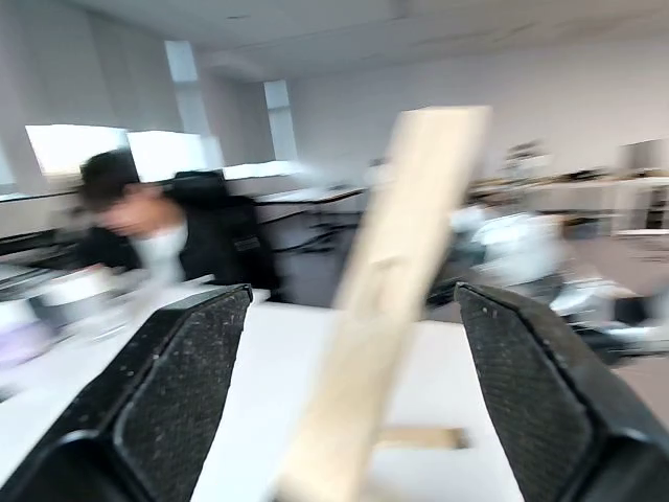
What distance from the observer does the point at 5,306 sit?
63.1 cm

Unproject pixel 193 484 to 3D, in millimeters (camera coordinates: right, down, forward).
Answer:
(-31, 44, 66)

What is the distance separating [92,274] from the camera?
2.206 feet

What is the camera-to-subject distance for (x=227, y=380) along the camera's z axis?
0.275 ft

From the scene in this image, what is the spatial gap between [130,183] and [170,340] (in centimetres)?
102.9

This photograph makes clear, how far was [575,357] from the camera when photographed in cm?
5.7

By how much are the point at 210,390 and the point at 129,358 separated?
0.022 meters

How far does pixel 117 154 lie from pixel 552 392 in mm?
1109

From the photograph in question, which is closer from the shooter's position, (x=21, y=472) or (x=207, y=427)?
(x=21, y=472)

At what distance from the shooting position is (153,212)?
0.940 m

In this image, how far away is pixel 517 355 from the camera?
65 mm

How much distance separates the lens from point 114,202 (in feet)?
2.874

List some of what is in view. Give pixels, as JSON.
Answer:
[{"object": "leg", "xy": [396, 283]}]

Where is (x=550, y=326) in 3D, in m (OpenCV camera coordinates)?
(0.041, 0.011, 0.064)

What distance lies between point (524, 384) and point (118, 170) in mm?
1076

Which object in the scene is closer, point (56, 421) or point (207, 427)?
point (56, 421)

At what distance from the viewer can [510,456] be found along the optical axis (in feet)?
0.224
